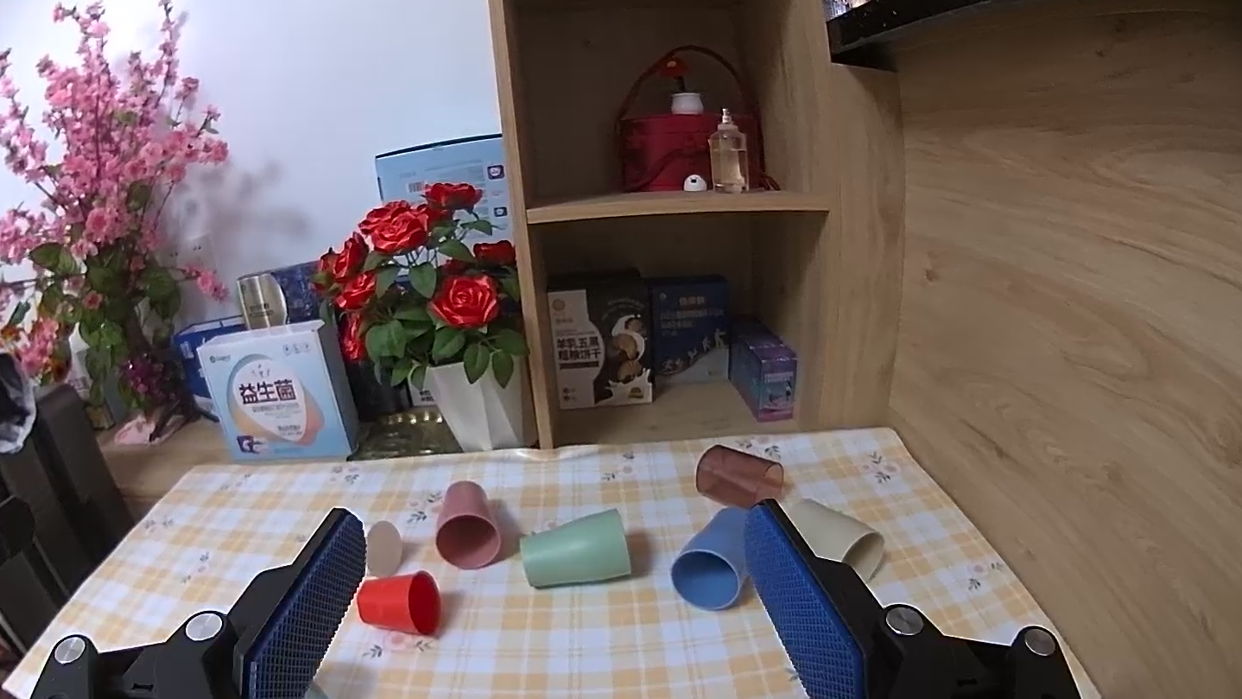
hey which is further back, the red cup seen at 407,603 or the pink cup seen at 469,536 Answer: The pink cup.
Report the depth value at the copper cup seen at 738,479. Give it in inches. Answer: 23.3 in.
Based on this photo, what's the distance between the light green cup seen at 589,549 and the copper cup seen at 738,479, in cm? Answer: 20.7 cm.
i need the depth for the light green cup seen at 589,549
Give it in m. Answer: 0.505 m.
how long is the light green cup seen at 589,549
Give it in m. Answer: 0.105 m.
